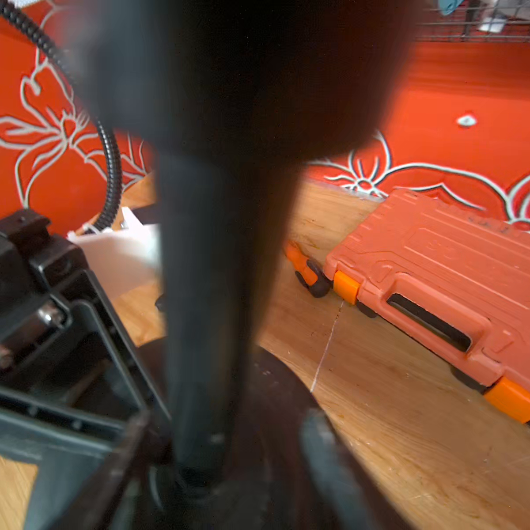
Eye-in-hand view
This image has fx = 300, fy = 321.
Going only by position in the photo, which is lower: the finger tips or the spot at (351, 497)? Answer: the spot at (351, 497)
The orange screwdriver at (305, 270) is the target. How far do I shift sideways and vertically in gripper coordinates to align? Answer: 106 mm right, 117 mm down
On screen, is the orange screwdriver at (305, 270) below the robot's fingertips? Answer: nope
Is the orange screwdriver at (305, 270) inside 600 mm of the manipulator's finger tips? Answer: yep
